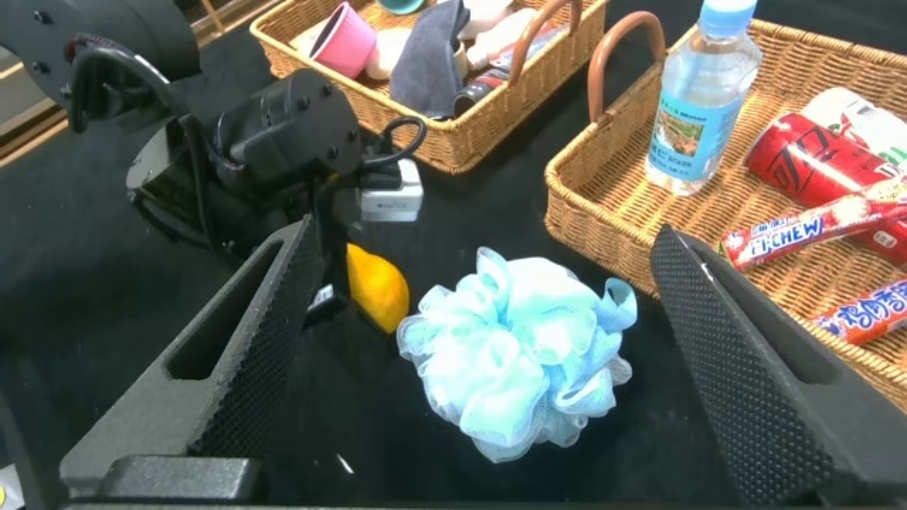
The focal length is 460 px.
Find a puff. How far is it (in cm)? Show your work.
Position in the image: (517, 354)
Opposite edges: (444, 418), (589, 287)
Span in the image = sqrt((589 - 444)^2 + (418 - 287)^2) = 195 px
True span: about 13.0 cm
Depth = focal length * true span / span in the image = 460 * 13.0 / 195 = 30.7 cm
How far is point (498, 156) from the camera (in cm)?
51.1
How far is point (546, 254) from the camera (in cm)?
42.9
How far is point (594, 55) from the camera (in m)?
0.391
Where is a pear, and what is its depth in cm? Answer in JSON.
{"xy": [374, 286], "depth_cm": 37.0}
